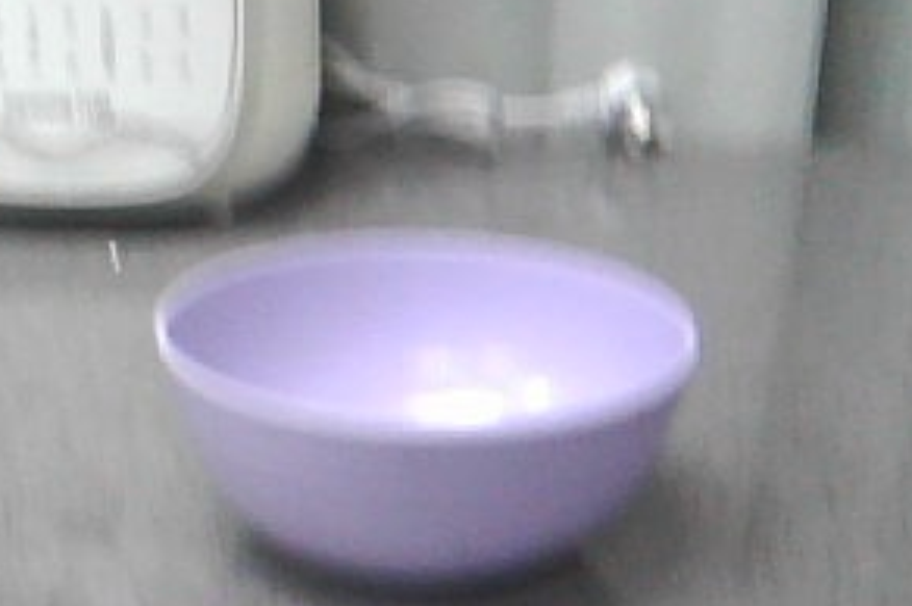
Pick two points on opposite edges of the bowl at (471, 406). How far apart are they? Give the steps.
Physical size ≈ 11.2 cm
Opposite edges: (182, 406), (673, 406)
Apparent size = 673 − 182 = 491 px
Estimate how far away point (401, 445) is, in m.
0.33
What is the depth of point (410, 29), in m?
0.80
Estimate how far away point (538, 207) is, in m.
0.69
